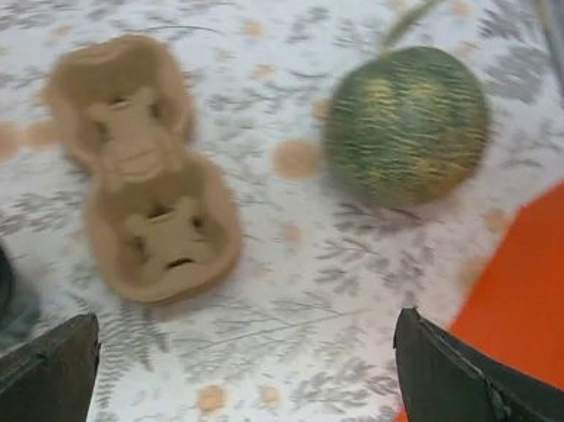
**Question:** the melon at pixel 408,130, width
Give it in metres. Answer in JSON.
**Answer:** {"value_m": 0.11}

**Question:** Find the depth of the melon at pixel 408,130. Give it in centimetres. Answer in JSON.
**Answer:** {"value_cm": 37}

